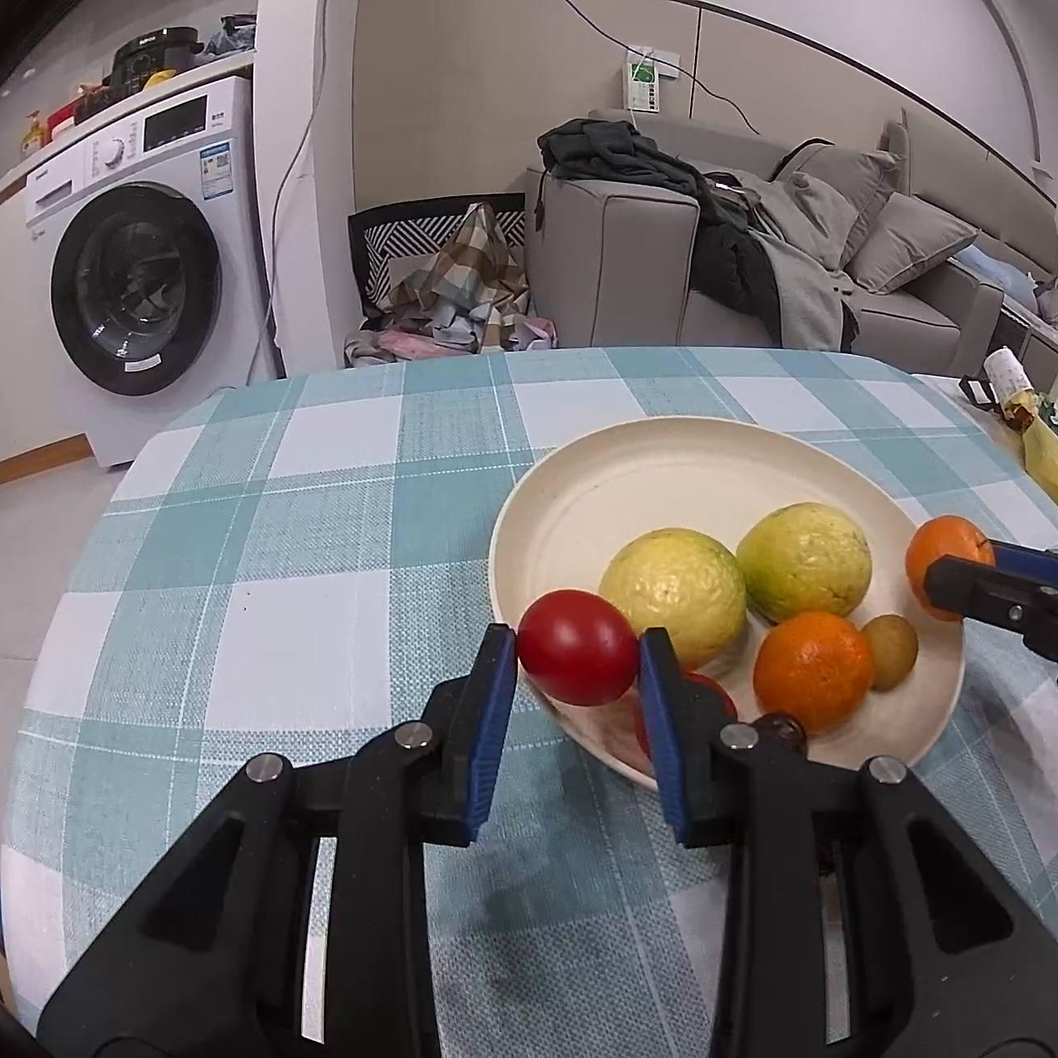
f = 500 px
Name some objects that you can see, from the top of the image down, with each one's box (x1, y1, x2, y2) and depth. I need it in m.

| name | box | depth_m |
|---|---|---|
| gray sofa | [525, 114, 1055, 376] | 0.786 |
| black jacket | [538, 119, 781, 345] | 0.829 |
| gray pillow | [785, 143, 901, 265] | 0.940 |
| gray pillow | [846, 193, 979, 294] | 1.030 |
| plaid cloth | [379, 202, 529, 349] | 1.268 |
| beige plate | [489, 417, 964, 789] | 0.216 |
| small brown fruit | [862, 614, 919, 692] | 0.151 |
| dark brown fruit | [752, 713, 807, 752] | 0.130 |

